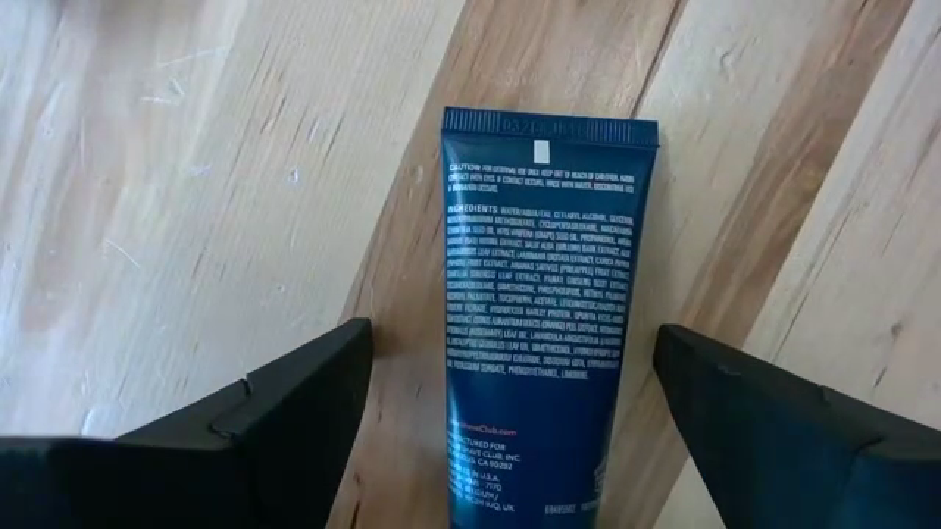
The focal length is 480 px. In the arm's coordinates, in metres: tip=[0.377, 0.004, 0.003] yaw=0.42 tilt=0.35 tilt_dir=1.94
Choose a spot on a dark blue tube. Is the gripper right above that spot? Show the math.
Dark blue tube: at (546, 279)
Spot straight below the gripper: (517, 351)
Offset right in the picture ≈ 0.004 m
Offset up in the picture ≈ 0.017 m
Picture right, in the arm's axes = (cos(yaw), sin(yaw)) = (cos(0.42), sin(0.42)) = (0.913, 0.408)
Picture up, in the arm's axes = (-sin(yaw), cos(yaw)) = (-0.408, 0.913)
Move = offset right × picture right + offset up × picture up = 0.004 × (0.913, 0.408) + 0.017 × (-0.408, 0.913) = (-0.003, 0.017) m
Target = tip + move = (0.377, 0.004) + (-0.003, 0.017) = (0.374, 0.021) m
Distance to move = √((-0.003)² + 0.017²) = 0.017 m
Lined up (within 0.02 m)? 0.017 < 0.02, so yes
